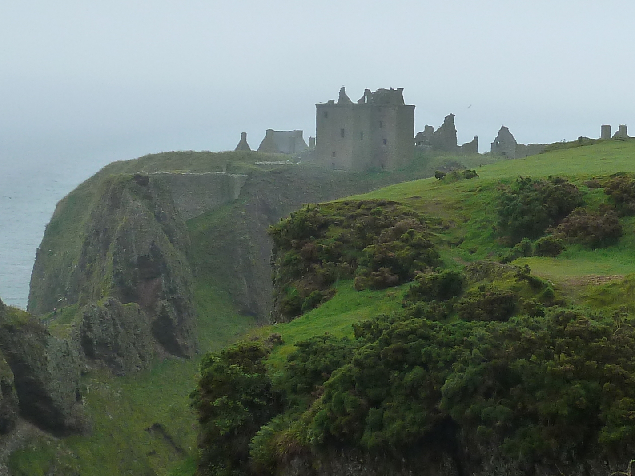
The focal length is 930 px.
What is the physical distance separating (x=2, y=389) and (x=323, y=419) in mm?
37784

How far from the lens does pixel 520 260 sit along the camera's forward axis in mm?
33757

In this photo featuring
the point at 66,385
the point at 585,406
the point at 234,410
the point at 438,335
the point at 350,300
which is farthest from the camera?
the point at 66,385

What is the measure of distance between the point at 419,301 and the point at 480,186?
61.5 ft

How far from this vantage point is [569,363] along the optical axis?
1968 centimetres

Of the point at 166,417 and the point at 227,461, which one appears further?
the point at 166,417

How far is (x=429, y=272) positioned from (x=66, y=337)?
47218 mm

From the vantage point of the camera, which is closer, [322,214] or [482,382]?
[482,382]

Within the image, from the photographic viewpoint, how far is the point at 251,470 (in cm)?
2659

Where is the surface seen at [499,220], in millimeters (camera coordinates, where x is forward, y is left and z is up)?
(39691, -7937, 763)

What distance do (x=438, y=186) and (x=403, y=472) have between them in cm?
2999

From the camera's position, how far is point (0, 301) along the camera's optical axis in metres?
61.8

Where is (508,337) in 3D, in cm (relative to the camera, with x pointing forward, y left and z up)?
(2169, -452, -232)

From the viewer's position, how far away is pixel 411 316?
25477mm

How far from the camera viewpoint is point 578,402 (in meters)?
19.1

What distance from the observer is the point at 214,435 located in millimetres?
27768

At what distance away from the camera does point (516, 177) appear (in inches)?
1878

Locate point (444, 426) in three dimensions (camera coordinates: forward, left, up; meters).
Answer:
(21.89, -3.03, -4.39)

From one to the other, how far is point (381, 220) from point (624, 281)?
1567cm

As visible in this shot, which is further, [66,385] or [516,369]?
[66,385]

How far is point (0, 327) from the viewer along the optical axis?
2384 inches

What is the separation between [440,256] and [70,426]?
3502 cm

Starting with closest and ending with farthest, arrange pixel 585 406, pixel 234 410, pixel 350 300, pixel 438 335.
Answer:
1. pixel 585 406
2. pixel 438 335
3. pixel 234 410
4. pixel 350 300
